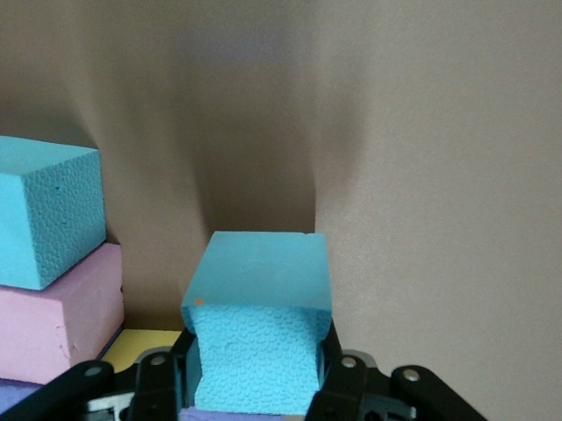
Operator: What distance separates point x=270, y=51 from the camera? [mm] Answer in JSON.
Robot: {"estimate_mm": 172}
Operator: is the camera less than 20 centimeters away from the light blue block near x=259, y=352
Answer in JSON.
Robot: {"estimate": true}
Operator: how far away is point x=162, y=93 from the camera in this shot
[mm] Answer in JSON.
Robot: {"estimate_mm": 183}
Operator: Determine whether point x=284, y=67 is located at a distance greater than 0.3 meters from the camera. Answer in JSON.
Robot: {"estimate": false}
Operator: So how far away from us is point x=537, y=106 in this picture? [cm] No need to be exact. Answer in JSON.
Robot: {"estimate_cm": 17}
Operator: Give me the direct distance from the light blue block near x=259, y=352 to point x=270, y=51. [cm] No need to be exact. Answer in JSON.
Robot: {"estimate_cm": 14}
